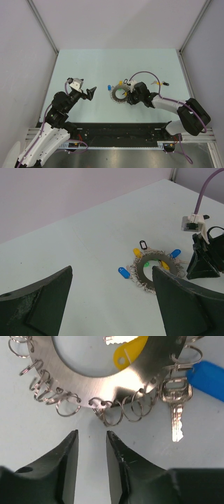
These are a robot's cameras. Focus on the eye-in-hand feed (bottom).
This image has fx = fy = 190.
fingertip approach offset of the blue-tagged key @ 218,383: 3 cm
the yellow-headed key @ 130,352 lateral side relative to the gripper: right
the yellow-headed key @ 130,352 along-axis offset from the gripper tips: 6 cm
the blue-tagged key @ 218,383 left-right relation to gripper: right
